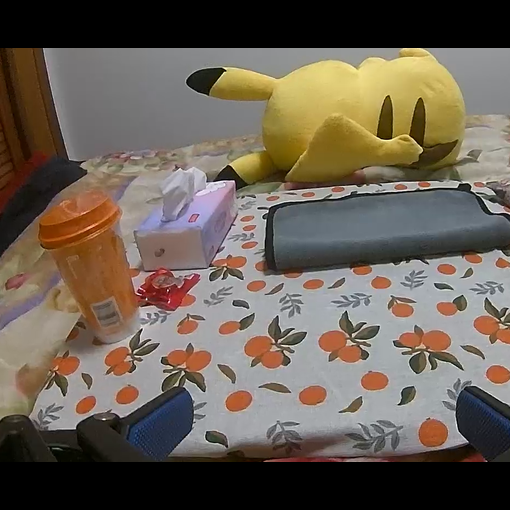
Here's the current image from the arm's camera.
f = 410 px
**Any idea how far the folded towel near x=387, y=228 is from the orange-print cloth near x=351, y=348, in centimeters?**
About 19.6 cm.

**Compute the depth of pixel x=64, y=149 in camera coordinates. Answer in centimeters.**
It's 187.5 cm away.

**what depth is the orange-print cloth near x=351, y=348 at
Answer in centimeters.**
32.9 cm, roughly.

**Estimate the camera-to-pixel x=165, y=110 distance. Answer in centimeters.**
I'd estimate 179.3 cm.

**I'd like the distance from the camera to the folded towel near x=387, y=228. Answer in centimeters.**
Approximately 47.0 cm.

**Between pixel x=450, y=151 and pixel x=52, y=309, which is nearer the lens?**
pixel x=52, y=309

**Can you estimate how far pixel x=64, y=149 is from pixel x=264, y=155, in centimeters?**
They're about 150.3 cm apart.

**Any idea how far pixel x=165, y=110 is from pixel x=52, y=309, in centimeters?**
approx 150.3 cm

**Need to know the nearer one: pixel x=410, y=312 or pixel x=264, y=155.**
Pixel x=410, y=312.

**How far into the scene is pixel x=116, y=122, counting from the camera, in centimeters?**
Roughly 184.0 cm.

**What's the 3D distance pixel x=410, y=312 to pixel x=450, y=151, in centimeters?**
Looks like 46.5 cm.

